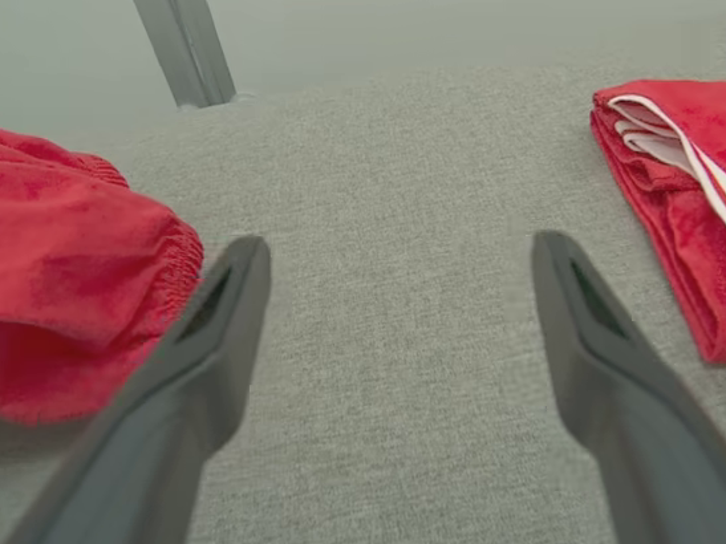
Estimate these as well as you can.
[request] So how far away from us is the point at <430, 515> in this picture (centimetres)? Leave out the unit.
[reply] 21.6
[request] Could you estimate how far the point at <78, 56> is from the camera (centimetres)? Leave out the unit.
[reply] 73.3
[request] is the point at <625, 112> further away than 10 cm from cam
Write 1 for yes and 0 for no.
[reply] 1
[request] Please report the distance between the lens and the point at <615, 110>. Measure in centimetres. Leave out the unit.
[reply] 32.6
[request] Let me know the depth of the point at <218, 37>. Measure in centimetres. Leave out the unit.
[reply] 73.1
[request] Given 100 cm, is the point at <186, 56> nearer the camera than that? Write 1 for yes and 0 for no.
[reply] 1
